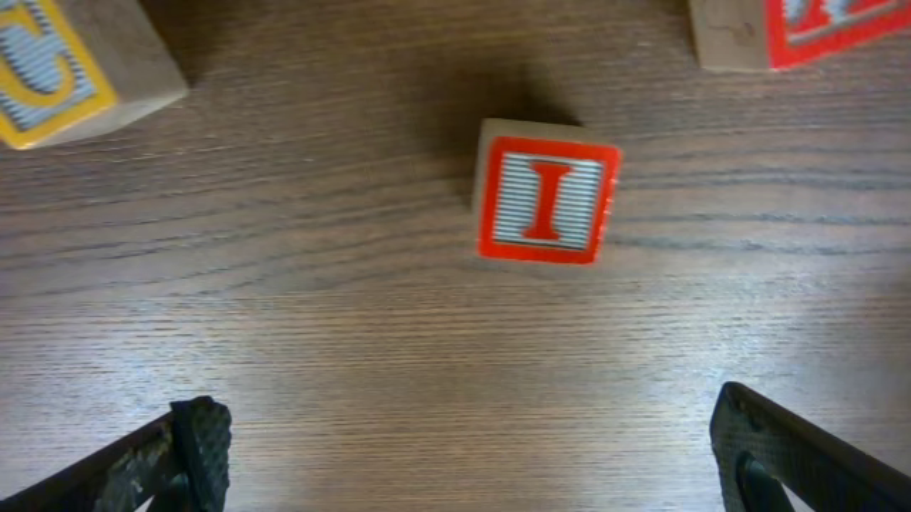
**Split the photo with one vertical cut so the wooden cube @ (90, 73) and the red-faced cube @ (548, 165) land in different parts: is the wooden cube @ (90, 73) in the right or left part?**
Left

**If x-coordinates increased from the right edge toward the left edge, would the wooden cube @ (90, 73) have a lower x-coordinate than the red-faced cube @ (548, 165)?**
No

**To crop the wooden cube @ (90, 73) out of the photo while keeping the red-faced cube @ (548, 165), which edge should you trim from: bottom or top?**
Top

